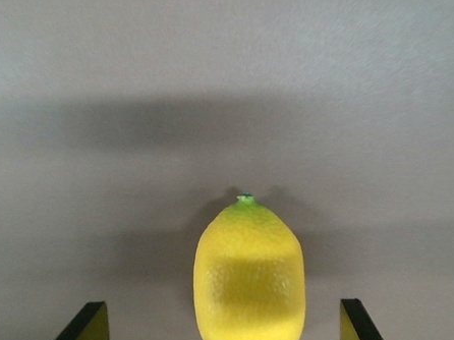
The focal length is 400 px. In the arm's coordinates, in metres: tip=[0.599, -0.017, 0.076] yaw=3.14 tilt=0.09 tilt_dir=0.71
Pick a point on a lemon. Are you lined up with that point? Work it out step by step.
Lemon: at (248, 282)
Where the gripper would land: (230, 279)
Offset right in the picture ≈ 0.009 m
Offset up in the picture ≈ -0.002 m
Picture right, in the arm's axes = (cos(yaw), sin(yaw)) = (cos(3.14), sin(3.14)) = (-1.000, 0.002)
Picture up, in the arm's axes = (-sin(yaw), cos(yaw)) = (-0.002, -1.000)
Move = offset right · picture right + offset up · picture up = 0.009 · (-1.000, 0.002) + (-0.002) · (-0.002, -1.000) = (-0.009, 0.002) m
Target = tip + move = (0.599, -0.017) + (-0.009, 0.002) = (0.590, -0.015) m
Distance to move = √((-0.009)² + 0.002²) = 0.009 m
Lined up (within 0.02 m)? 0.009 < 0.02, so yes
